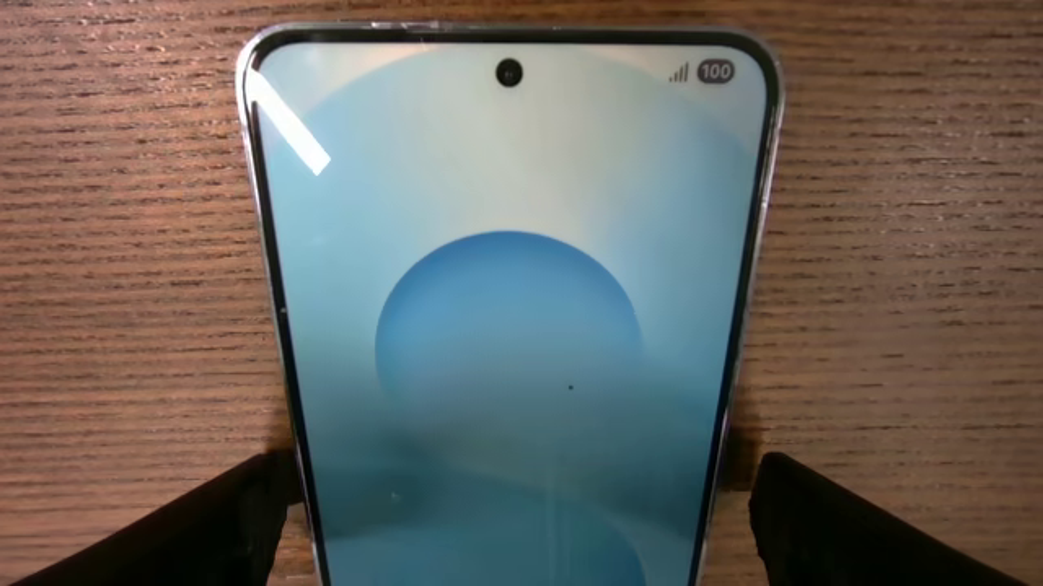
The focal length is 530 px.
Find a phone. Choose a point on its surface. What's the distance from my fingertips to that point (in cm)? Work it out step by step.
Where the fingertips would meet: at (517, 481), depth ≈ 9.5 cm
Phone: at (512, 173), depth ≈ 7.5 cm
Forward = object depth - fingertip depth = 7.5 - 9.5 = -2.0 cm
Right of the fingertips ≈ 0.0 cm
Down from the fingertips ≈ -5.1 cm
Distance = √(forward² + right² + down²) = √((-2.0)² + 0.0² + (-5.1)²) = 5.5 cm
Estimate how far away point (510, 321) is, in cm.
8.3
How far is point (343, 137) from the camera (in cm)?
7.4
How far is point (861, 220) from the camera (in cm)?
8.6
